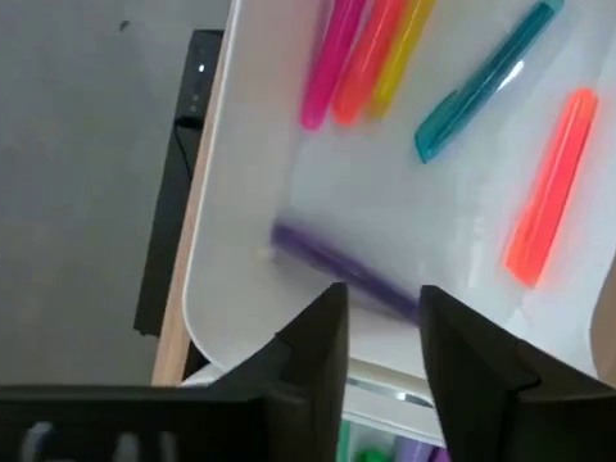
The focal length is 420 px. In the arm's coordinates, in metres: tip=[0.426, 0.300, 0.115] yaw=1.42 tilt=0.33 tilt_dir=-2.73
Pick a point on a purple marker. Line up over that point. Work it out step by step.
Purple marker: at (291, 239)
Where the gripper would land: (409, 262)
Gap right in the picture ≈ -0.053 m
Gap up in the picture ≈ 0.011 m
Picture right, in the arm's axes = (cos(yaw), sin(yaw)) = (cos(1.42), sin(1.42)) = (0.150, 0.989)
Picture up, in the arm's axes = (-sin(yaw), cos(yaw)) = (-0.989, 0.150)
Move = gap right · picture right + gap up · picture up = -0.053 · (0.150, 0.989) + 0.011 · (-0.989, 0.150) = (-0.019, -0.051) m
Goal = tip + move = (0.426, 0.300) + (-0.019, -0.051) = (0.407, 0.249) m
Distance to move = √((-0.019)² + (-0.051)²) = 0.054 m
Lined up to begin with (within 0.02 m)? 0.054 ≥ 0.02, so no
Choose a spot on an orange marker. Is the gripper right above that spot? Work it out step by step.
Orange marker: at (534, 235)
Where the gripper would land: (409, 262)
Gap right in the picture ≈ 0.055 m
Gap up in the picture ≈ 0.013 m
Picture right, in the arm's axes = (cos(yaw), sin(yaw)) = (cos(1.42), sin(1.42)) = (0.150, 0.989)
Picture up, in the arm's axes = (-sin(yaw), cos(yaw)) = (-0.989, 0.150)
Move = gap right · picture right + gap up · picture up = 0.055 · (0.150, 0.989) + 0.013 · (-0.989, 0.150) = (-0.005, 0.056) m
Goal = tip + move = (0.426, 0.300) + (-0.005, 0.056) = (0.421, 0.356) m
Distance to move = √((-0.005)² + 0.056²) = 0.056 m
Lined up (within 0.02 m)? 0.056 ≥ 0.02, so no
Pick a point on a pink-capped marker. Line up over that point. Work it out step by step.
Pink-capped marker: at (338, 44)
Where the gripper would land: (409, 262)
Gap right in the picture ≈ -0.028 m
Gap up in the picture ≈ 0.094 m
Picture right, in the arm's axes = (cos(yaw), sin(yaw)) = (cos(1.42), sin(1.42)) = (0.150, 0.989)
Picture up, in the arm's axes = (-sin(yaw), cos(yaw)) = (-0.989, 0.150)
Move = gap right · picture right + gap up · picture up = -0.028 · (0.150, 0.989) + 0.094 · (-0.989, 0.150) = (-0.097, -0.014) m
Goal = tip + move = (0.426, 0.300) + (-0.097, -0.014) = (0.329, 0.286) m
Distance to move = √((-0.097)² + (-0.014)²) = 0.098 m
Lined up to begin with (within 0.02 m)? 0.098 ≥ 0.02, so no
